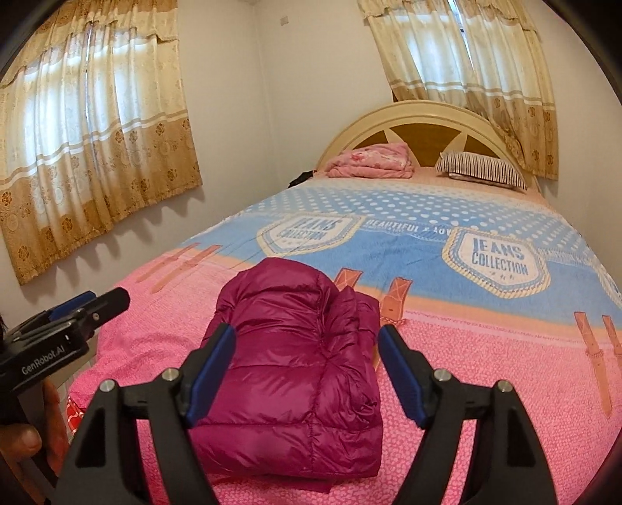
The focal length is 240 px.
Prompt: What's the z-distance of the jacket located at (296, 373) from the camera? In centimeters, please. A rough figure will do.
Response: 20 cm

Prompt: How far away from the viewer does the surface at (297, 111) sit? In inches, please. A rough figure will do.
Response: 75 in

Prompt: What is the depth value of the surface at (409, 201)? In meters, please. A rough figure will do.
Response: 0.90 m

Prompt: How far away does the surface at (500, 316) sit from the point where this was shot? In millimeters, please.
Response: 317 mm

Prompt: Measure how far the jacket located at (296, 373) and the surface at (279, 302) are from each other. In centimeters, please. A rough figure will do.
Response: 10 cm

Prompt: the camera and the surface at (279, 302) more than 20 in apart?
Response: nope

